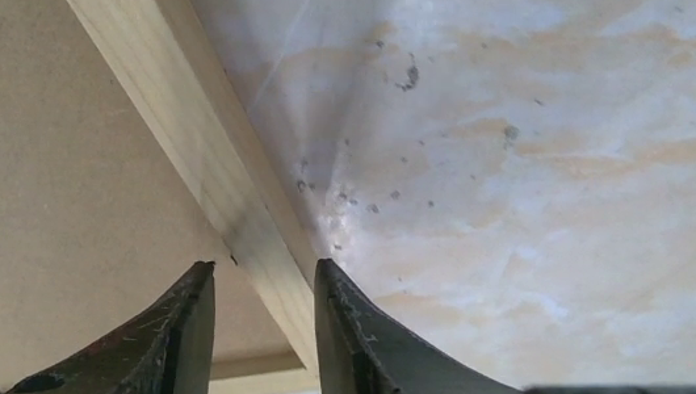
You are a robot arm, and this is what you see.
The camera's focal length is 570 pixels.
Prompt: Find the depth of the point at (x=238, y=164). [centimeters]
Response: 12.4 cm

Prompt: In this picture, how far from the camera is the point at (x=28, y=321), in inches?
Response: 7.1 in

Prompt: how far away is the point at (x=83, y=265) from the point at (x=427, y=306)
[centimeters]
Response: 10.9 cm

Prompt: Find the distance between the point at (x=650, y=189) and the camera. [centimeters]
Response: 15.5 cm

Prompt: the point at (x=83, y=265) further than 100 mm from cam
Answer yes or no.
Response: yes

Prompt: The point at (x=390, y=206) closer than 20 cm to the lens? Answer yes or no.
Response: yes

